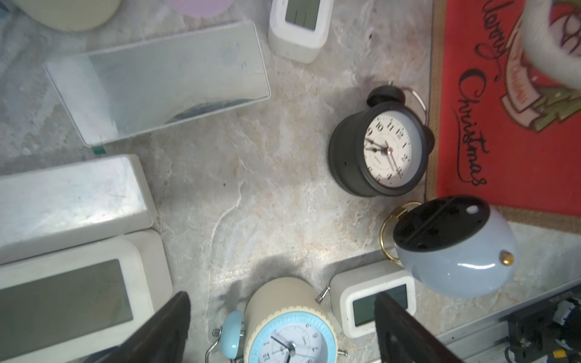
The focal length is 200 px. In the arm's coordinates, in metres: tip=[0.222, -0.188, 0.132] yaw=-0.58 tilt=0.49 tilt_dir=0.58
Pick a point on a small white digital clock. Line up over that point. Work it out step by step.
Small white digital clock: pixel (298, 28)
Where the gripper would land: (262, 233)
Offset right in the picture ≈ 0.029 m
Offset up in the picture ≈ 0.178 m
Picture right, in the arm's axes = (cos(yaw), sin(yaw)) = (cos(-0.58), sin(-0.58)) = (0.836, -0.548)
Picture up, in the arm's axes = (-sin(yaw), cos(yaw)) = (0.548, 0.836)
Move = offset right · picture right + offset up · picture up = 0.029 · (0.836, -0.548) + 0.178 · (0.548, 0.836) = (0.122, 0.133) m
New position = tip + move = (0.222, -0.188) + (0.122, 0.133) = (0.344, -0.055) m
Distance to move = √(0.122² + 0.133²) = 0.180 m
Lined up before the move (within 0.02 m)? 0.180 ≥ 0.02, so no
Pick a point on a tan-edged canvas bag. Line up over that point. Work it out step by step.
Tan-edged canvas bag: pixel (509, 156)
Where the gripper would land: (262, 233)
Offset right in the picture ≈ 0.211 m
Offset up in the picture ≈ 0.072 m
Picture right, in the arm's axes = (cos(yaw), sin(yaw)) = (cos(-0.58), sin(-0.58)) = (0.836, -0.548)
Picture up, in the arm's axes = (-sin(yaw), cos(yaw)) = (0.548, 0.836)
Move = offset right · picture right + offset up · picture up = 0.211 · (0.836, -0.548) + 0.072 · (0.548, 0.836) = (0.216, -0.055) m
New position = tip + move = (0.222, -0.188) + (0.216, -0.055) = (0.438, -0.243) m
Distance to move = √(0.216² + (-0.055)²) = 0.223 m
Lined up before the move (within 0.02 m)? 0.223 ≥ 0.02, so no
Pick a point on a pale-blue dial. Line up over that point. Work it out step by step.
Pale-blue dial: pixel (289, 327)
Where the gripper would land: (262, 233)
Offset right in the picture ≈ 0.019 m
Offset up in the picture ≈ -0.068 m
Picture right, in the arm's axes = (cos(yaw), sin(yaw)) = (cos(-0.58), sin(-0.58)) = (0.836, -0.548)
Picture up, in the arm's axes = (-sin(yaw), cos(yaw)) = (0.548, 0.836)
Move = offset right · picture right + offset up · picture up = 0.019 · (0.836, -0.548) + (-0.068) · (0.548, 0.836) = (-0.021, -0.067) m
New position = tip + move = (0.222, -0.188) + (-0.021, -0.067) = (0.201, -0.255) m
Distance to move = √((-0.021)² + (-0.067)²) = 0.070 m
Lined up before the move (within 0.02 m)? 0.070 ≥ 0.02, so no
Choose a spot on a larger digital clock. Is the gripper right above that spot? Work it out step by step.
Larger digital clock: pixel (73, 298)
Where the gripper would land: (262, 233)
Offset right in the picture ≈ -0.136 m
Offset up in the picture ≈ -0.024 m
Picture right, in the arm's axes = (cos(yaw), sin(yaw)) = (cos(-0.58), sin(-0.58)) = (0.836, -0.548)
Picture up, in the arm's axes = (-sin(yaw), cos(yaw)) = (0.548, 0.836)
Move = offset right · picture right + offset up · picture up = -0.136 · (0.836, -0.548) + (-0.024) · (0.548, 0.836) = (-0.127, 0.054) m
New position = tip + move = (0.222, -0.188) + (-0.127, 0.054) = (0.095, -0.134) m
Distance to move = √((-0.127)² + 0.054²) = 0.138 m
Lined up (within 0.02 m)? 0.138 ≥ 0.02, so no
